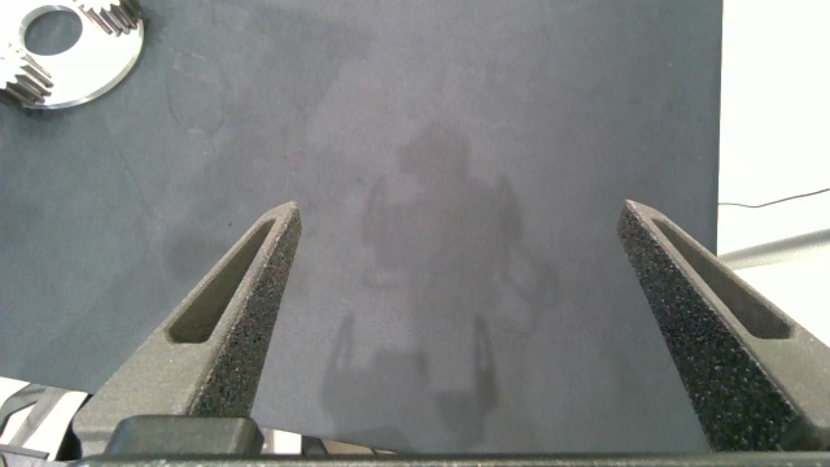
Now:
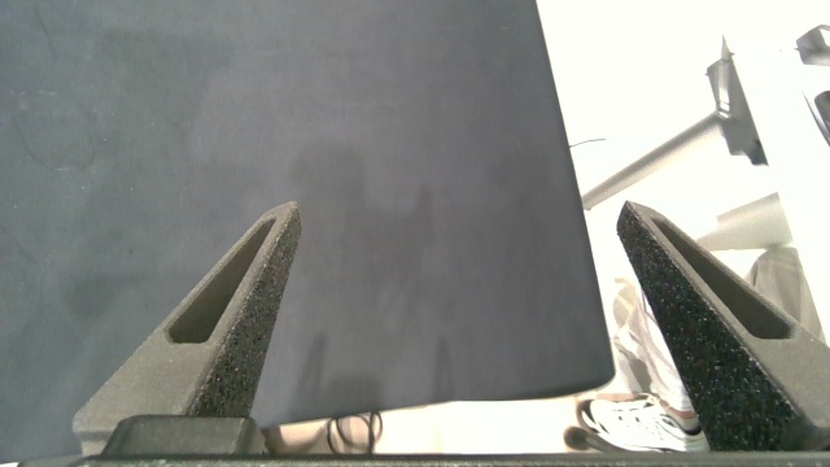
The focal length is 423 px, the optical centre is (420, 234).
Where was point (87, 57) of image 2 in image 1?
[239, 28]
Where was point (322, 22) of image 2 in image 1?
[468, 27]
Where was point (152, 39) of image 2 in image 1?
[299, 19]
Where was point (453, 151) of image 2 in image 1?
[577, 193]
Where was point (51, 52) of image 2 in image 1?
[211, 19]
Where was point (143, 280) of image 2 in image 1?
hidden
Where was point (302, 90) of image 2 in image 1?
[431, 95]
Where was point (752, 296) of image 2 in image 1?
on the gripper
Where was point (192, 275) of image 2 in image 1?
hidden
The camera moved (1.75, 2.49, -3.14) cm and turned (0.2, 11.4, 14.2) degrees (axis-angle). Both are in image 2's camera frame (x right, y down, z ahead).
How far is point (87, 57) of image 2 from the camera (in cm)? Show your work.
Match in image 1: (239, 28)
Lens distortion: small
Corrected for the turn = (239, 28) rotated by (-0.2, -11.4, -14.2) degrees = (76, 72)
Disparity in y = 72 - 57 = 15 px
Pixels from centre = 72 - 234 = -162 px
Depth = (focal length · move down - pixels from centre · move ahead) / disparity = (423 · 2.49 - (-162) · (-3.14)) / 15 = (1053.27 - 508.68) / 15 = 544.59 / 15 = 36.3 cm
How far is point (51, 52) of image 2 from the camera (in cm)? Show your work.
Match in image 1: (211, 19)
Lens distortion: small
Corrected for the turn = (211, 19) rotated by (-0.2, -11.4, -14.2) degrees = (38, 67)
Disparity in y = 67 - 52 = 15 px
Pixels from centre = 67 - 234 = -167 px
Depth = (focal length · move down - pixels from centre · move ahead) / disparity = (423 · 2.49 - (-167) · (-3.14)) / 15 = (1053.27 - 524.38) / 15 = 528.89 / 15 = 35.3 cm
